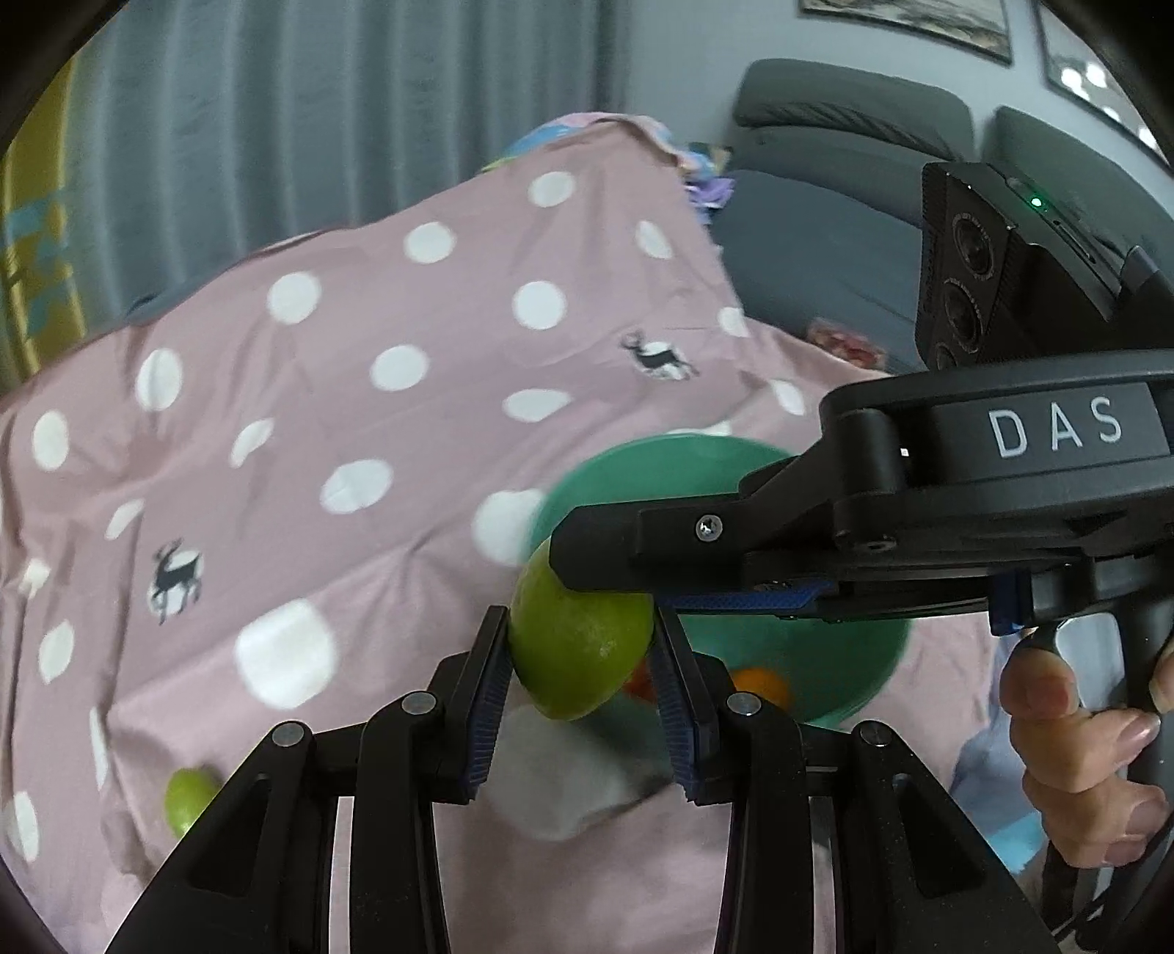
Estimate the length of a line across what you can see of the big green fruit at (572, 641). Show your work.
Real size ≈ 3.5 cm
Opposite edges: (510, 606), (633, 676)
Size in pixels = √((633 - 510)² + (676 - 606)²) = 142 px
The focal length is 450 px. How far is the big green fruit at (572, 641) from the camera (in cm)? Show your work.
Depth = focal length · real size / size in pixels = 450 · 3.5 / 142 = 11.1 cm
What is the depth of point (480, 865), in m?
0.154
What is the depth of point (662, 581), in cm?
8.5
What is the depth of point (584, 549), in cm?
9.3
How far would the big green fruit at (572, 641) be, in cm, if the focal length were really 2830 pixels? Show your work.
Depth = focal length · real size / size in pixels = 2830 · 3.5 / 142 = 69.8 cm
